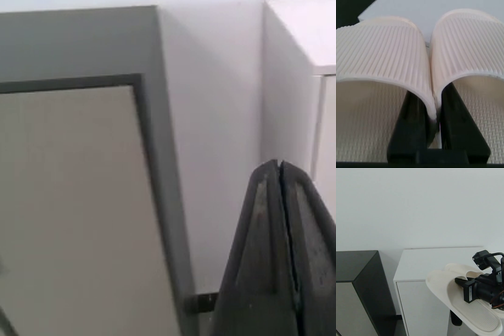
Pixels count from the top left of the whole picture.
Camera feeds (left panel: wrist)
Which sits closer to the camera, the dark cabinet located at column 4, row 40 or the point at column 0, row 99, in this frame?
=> The point at column 0, row 99
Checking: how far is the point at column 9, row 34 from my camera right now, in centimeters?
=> ~52.5 centimeters
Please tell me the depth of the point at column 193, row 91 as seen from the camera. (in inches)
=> ~27.0 inches
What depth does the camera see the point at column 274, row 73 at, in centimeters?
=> ~55.4 centimeters
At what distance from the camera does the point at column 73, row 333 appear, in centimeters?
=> ~62.7 centimeters
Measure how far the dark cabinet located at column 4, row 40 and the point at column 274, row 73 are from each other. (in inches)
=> ~13.0 inches
